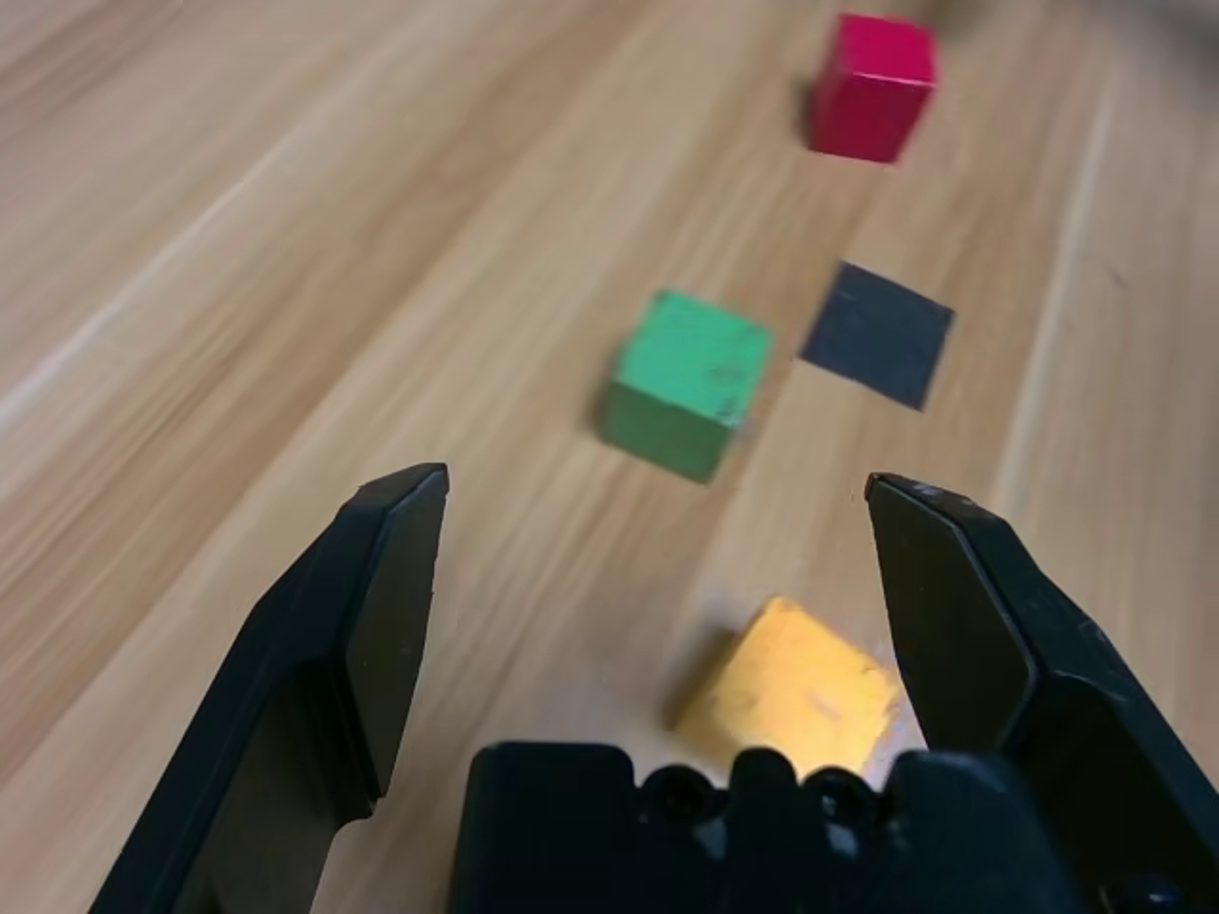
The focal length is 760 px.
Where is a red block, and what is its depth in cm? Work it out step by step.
Pixel: (873, 90)
Edge pixels: (821, 76), (926, 102)
Apparent size = √((926 − 821)² + (102 − 76)²) = 108 px
True size ≈ 4.4 cm
Depth = focal length × true size / apparent size = 760 × 4.4 / 108 = 31.0 cm
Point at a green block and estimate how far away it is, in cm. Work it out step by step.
Pixel: (692, 366)
Edge pixels: (651, 459), (716, 309)
Apparent size = √((716 − 651)² + (459 − 309)²) = 163 px
True size ≈ 5.1 cm
Depth = focal length × true size / apparent size = 760 × 5.1 / 163 = 23.8 cm
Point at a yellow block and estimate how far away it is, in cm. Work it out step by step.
Pixel: (797, 690)
Edge pixels: (727, 661), (863, 762)
Apparent size = √((863 − 727)² + (762 − 661)²) = 169 px
True size ≈ 3.7 cm
Depth = focal length × true size / apparent size = 760 × 3.7 / 169 = 16.6 cm
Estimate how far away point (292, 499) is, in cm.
23.2
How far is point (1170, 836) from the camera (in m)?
0.065
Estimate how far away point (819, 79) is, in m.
0.322
